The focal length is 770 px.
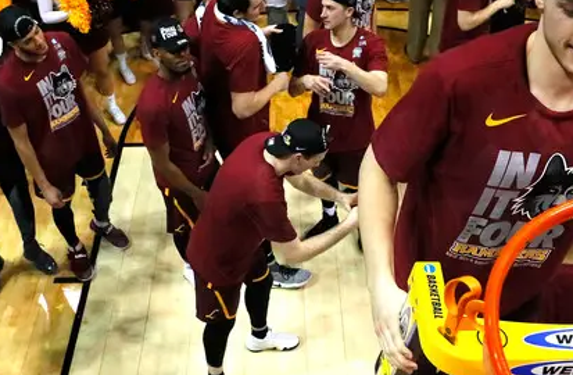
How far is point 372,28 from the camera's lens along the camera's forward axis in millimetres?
5235

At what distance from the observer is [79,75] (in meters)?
4.53

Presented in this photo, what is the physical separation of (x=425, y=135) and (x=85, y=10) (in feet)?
14.6

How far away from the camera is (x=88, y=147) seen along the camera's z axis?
475 cm

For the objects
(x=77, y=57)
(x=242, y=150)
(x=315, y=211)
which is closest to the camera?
(x=242, y=150)

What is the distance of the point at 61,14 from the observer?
580 cm

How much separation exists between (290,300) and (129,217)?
4.91ft

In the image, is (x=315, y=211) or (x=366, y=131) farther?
(x=315, y=211)

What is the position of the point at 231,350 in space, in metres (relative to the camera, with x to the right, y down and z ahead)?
(-0.33, 0.99, 4.63)

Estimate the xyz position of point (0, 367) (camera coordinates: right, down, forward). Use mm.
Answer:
(-1718, 1083, 4606)

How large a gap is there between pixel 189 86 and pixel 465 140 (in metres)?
2.38

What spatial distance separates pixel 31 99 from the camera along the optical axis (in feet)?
14.0

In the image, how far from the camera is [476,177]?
2081 mm

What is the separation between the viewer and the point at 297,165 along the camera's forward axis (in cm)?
342

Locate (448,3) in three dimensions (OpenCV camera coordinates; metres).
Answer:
(1.18, -1.33, 5.61)

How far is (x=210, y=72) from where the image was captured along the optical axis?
4402mm

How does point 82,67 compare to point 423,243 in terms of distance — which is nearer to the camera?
point 423,243

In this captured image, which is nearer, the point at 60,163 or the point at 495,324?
the point at 495,324

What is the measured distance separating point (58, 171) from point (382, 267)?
124 inches

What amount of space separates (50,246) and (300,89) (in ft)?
7.03

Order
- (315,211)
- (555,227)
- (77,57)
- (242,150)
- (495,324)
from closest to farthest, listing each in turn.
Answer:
(495,324) → (555,227) → (242,150) → (77,57) → (315,211)

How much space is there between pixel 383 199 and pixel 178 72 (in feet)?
7.35

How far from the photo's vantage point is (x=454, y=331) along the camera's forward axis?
1.51 meters
